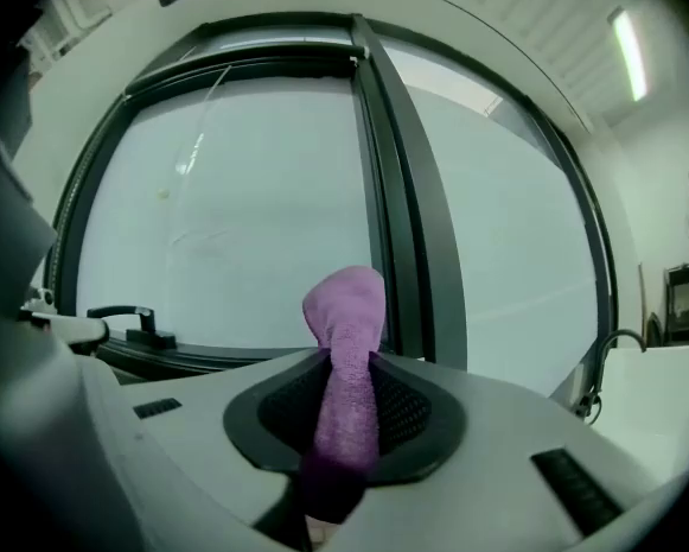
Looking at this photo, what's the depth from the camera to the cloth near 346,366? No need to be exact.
97 millimeters.
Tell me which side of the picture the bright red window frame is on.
The window frame isn't red but dark, nearly black, and it spans both sides of the picture.
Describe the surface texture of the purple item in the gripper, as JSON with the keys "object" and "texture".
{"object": "purple cloth", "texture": "soft and fuzzy"}
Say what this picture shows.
A wide-angle view shows a gripper holding a purple cloth in front of a large dark-framed window with whitish panes, with a lit ceiling light at the upper right.
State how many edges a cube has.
A cube has 12 edges.
